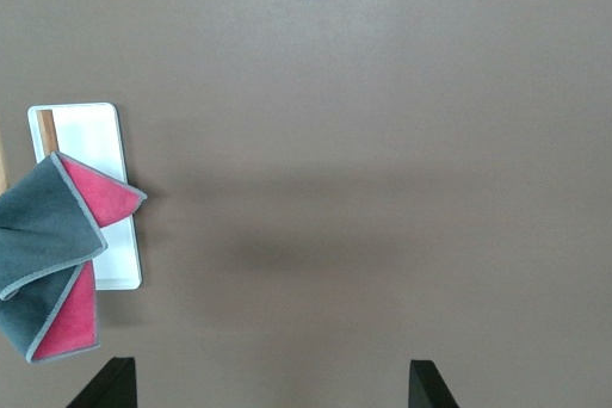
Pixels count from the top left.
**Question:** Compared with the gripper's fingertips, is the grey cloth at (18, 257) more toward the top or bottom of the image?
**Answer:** Top.

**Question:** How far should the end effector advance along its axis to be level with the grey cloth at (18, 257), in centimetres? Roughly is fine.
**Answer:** Approx. 26 cm.

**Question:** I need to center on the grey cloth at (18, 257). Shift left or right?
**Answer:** Left.

